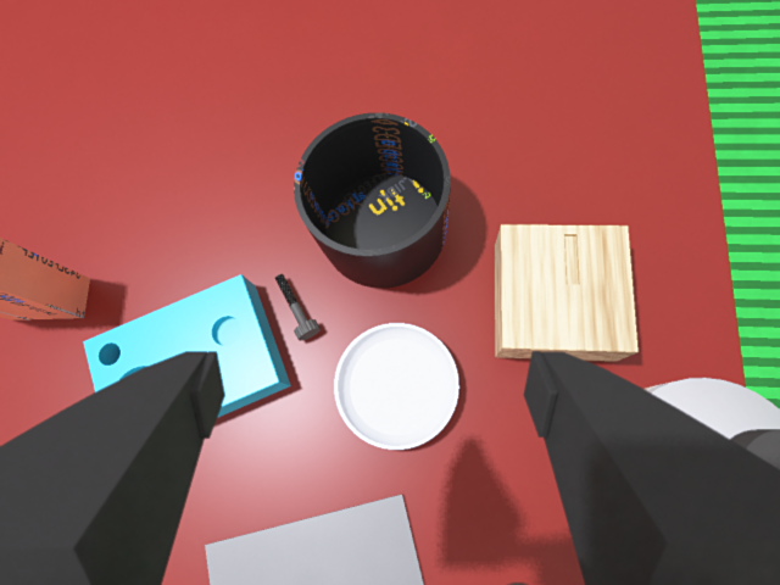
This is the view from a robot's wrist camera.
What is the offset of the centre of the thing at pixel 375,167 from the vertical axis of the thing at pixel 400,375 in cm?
9.7
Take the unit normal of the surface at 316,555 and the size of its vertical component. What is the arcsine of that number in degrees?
90
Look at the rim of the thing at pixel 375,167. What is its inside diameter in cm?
7.3
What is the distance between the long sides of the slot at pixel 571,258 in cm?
0.7
